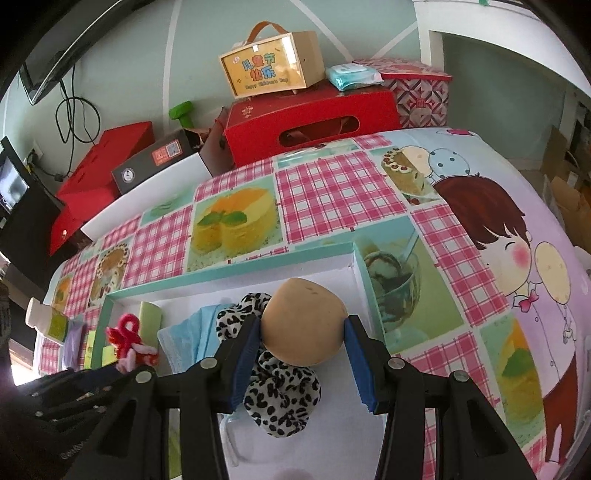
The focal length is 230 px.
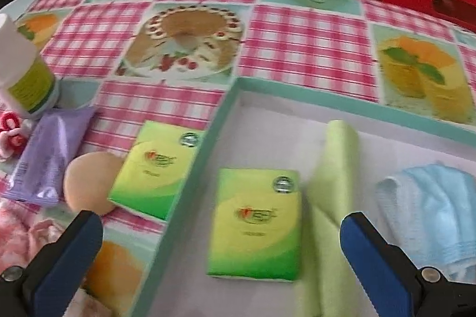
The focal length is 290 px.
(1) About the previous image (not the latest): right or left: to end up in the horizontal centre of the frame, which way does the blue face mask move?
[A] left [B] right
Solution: B
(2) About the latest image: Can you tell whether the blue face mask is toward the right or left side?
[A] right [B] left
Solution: A
